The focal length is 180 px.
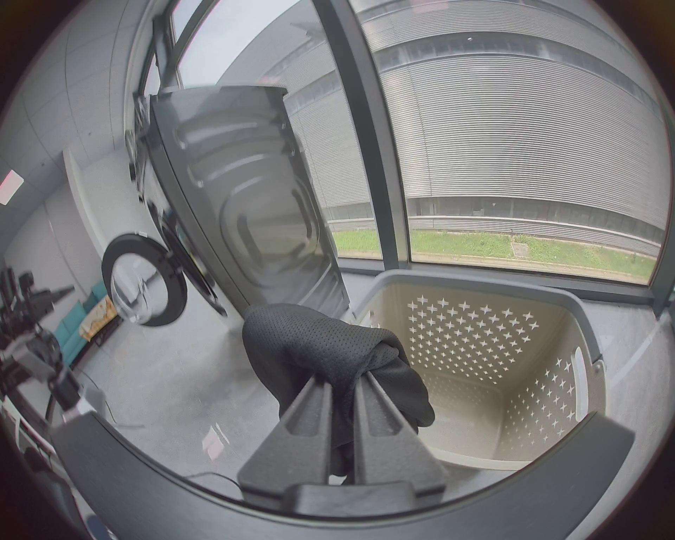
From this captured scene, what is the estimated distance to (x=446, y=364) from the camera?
0.421m

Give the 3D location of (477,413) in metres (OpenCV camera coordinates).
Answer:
(0.357, 0.371, 0.318)

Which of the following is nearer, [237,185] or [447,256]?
[237,185]

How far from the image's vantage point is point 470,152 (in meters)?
0.443

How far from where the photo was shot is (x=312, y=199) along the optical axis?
1.814 ft

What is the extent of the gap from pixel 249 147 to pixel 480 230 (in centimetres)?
80.5

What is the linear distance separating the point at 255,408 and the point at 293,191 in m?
0.723

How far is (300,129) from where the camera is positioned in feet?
2.251

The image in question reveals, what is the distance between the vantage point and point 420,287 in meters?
0.334

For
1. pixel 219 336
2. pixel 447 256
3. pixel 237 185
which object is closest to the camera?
pixel 237 185

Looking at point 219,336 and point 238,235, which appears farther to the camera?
point 219,336

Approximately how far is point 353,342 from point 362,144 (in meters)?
0.621

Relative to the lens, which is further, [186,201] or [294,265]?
[294,265]

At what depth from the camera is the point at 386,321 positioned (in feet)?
1.282

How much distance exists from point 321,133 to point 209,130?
523 millimetres

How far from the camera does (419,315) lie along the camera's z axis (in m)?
0.374

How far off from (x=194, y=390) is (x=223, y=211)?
0.828 metres

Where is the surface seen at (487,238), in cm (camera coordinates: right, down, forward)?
(58.4, -12.4, 58.7)

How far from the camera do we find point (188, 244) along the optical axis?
307 millimetres

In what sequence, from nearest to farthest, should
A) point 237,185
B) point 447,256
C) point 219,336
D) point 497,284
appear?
point 497,284, point 237,185, point 447,256, point 219,336

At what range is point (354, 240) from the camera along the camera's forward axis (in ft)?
3.081

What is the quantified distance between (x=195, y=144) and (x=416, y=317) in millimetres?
589

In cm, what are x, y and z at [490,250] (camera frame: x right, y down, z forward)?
(61.5, -7.7, 60.6)
